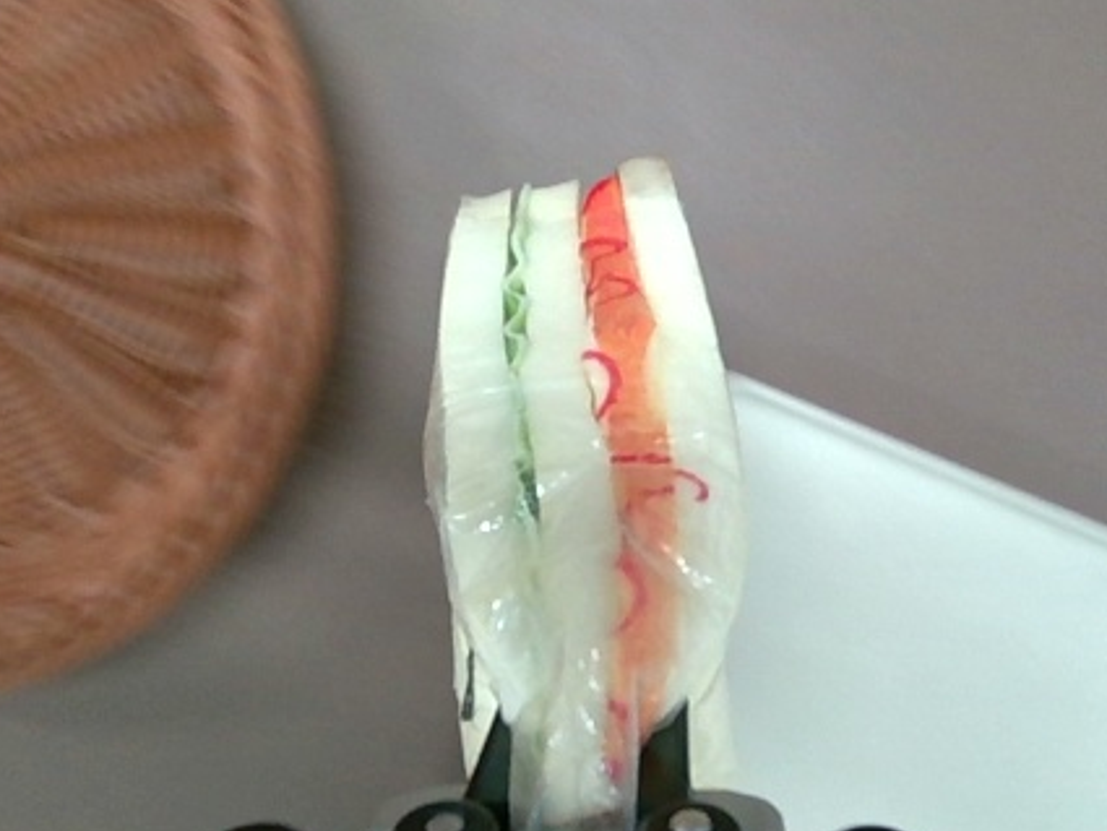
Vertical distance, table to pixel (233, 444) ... 5 centimetres
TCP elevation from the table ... 20 centimetres
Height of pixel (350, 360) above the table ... 0 centimetres
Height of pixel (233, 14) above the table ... 6 centimetres
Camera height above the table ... 36 centimetres
